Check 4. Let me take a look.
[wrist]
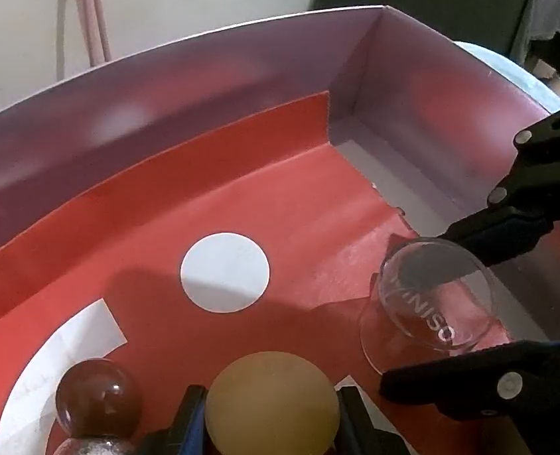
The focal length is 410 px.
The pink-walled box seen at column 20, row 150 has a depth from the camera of 10.9 cm.
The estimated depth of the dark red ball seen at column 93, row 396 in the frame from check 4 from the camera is 9.5 cm.
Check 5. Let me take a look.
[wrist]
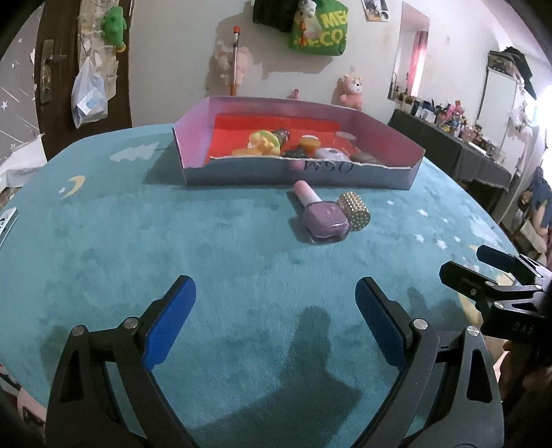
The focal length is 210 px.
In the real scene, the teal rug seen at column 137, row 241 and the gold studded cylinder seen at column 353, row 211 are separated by 19.0 cm, point to point.
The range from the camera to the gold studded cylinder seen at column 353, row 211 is 18.1 cm.
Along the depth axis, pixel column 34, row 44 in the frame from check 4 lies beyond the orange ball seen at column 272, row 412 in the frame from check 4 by 71.7 cm.
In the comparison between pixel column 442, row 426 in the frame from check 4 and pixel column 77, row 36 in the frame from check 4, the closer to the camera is pixel column 442, row 426 in the frame from check 4.
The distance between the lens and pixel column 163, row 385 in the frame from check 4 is 12.1 cm.
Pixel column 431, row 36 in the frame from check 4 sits 15.8 cm from the camera.
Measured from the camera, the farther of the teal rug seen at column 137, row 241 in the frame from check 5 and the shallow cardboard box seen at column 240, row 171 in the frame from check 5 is the shallow cardboard box.
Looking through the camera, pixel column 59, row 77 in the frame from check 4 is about 93.3 cm away.
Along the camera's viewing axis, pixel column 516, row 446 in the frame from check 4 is 10.0 cm out.
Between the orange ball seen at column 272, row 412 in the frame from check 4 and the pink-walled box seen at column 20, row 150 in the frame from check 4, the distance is 11.0 cm.
